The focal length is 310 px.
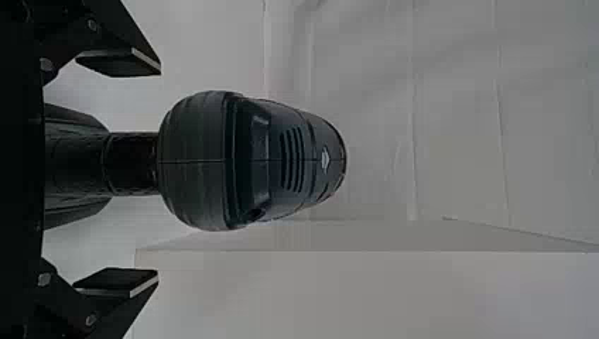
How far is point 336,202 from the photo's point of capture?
0.821m

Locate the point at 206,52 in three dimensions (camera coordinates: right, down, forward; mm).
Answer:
(-134, -174, 445)

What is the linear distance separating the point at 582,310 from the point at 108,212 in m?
0.368

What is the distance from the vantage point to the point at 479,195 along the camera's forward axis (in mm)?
792

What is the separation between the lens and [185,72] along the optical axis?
37.5cm

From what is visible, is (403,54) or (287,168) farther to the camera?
(403,54)

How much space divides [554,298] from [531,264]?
0.029 m

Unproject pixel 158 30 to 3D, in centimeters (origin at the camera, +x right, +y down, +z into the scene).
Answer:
(-14.7, -14.9, 31.8)

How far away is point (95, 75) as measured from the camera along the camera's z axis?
22.8 centimetres

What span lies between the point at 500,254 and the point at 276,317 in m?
0.184

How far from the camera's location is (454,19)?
843 millimetres

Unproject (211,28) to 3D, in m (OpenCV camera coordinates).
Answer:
(-0.134, -0.219, 0.465)

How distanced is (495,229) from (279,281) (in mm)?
282

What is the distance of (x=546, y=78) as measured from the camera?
31.76 inches

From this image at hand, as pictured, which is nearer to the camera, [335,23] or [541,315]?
[541,315]

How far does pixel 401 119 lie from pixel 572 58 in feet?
1.569

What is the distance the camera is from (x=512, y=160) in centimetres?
79.3

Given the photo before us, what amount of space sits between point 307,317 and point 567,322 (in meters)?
0.195

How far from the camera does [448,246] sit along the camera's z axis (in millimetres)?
264

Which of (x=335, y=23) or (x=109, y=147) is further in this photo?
(x=335, y=23)

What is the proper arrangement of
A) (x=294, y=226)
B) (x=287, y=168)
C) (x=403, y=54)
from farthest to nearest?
(x=403, y=54) → (x=294, y=226) → (x=287, y=168)

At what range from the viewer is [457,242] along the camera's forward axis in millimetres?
286

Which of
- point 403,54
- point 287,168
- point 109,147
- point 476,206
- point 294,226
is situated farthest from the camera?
point 403,54
